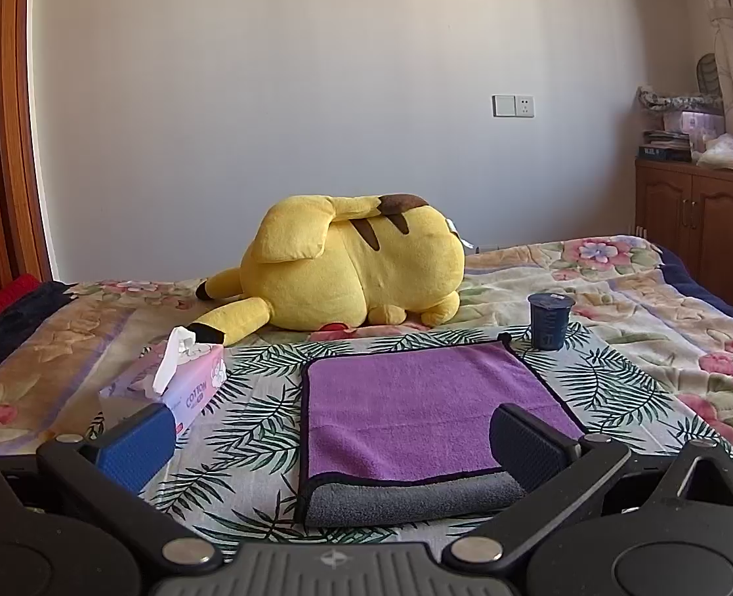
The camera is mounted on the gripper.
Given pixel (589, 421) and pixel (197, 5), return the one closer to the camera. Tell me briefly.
Pixel (589, 421) is in front.
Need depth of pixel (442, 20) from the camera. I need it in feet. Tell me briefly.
Pixel (442, 20) sits about 5 feet away.
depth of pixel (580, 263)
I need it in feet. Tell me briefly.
Somewhere near 3 feet.
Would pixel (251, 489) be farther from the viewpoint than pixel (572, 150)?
No
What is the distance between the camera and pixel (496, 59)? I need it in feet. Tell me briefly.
5 feet from the camera.
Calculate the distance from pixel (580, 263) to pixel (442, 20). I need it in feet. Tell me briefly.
That's roughly 4 feet.
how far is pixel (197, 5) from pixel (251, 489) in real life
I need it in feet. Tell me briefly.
Looks like 6 feet.
